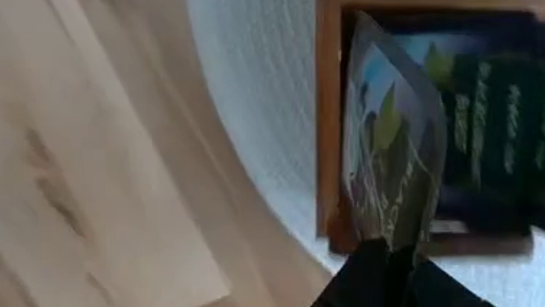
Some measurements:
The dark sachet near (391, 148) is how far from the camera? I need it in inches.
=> The dark sachet near (391, 148) sits about 4.4 inches away.
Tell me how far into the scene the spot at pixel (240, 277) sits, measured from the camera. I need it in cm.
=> Its depth is about 23.1 centimetres.
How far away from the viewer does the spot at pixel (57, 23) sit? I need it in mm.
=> It's about 217 millimetres away.
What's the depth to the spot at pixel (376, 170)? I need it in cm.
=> About 12.3 centimetres.
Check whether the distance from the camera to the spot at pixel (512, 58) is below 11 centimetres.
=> No.
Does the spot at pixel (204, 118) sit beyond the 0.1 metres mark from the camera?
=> Yes.
